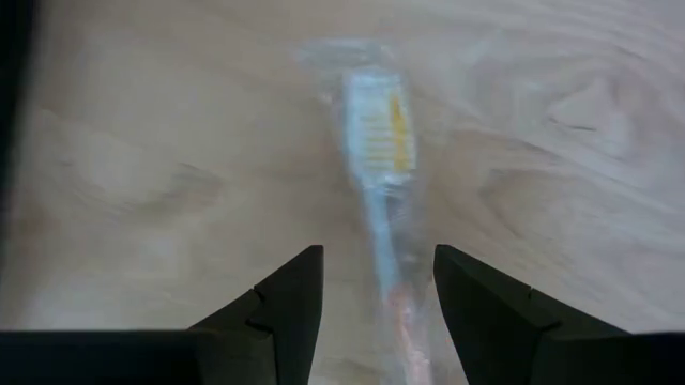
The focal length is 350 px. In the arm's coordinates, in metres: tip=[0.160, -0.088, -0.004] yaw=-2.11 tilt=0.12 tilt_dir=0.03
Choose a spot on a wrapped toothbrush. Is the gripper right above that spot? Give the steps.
Wrapped toothbrush: pixel (380, 182)
Where the gripper would land: (376, 244)
Gap right in the image ≈ 0.001 m
Gap up in the image ≈ 0.022 m
Image right, in the arm's axes = (cos(yaw), sin(yaw)) = (cos(-2.11), sin(-2.11)) = (-0.513, -0.858)
Image up, in the arm's axes = (-sin(yaw), cos(yaw)) = (0.858, -0.513)
Move = gap right × image right + gap up × image up = 0.001 × (-0.513, -0.858) + 0.022 × (0.858, -0.513) = (0.018, -0.012) m
New position = tip + move = (0.160, -0.088) + (0.018, -0.012) = (0.178, -0.100) m
Distance to move = √(0.018² + (-0.012)²) = 0.022 m
Lined up (within 0.02 m)? 0.022 ≥ 0.02, so no
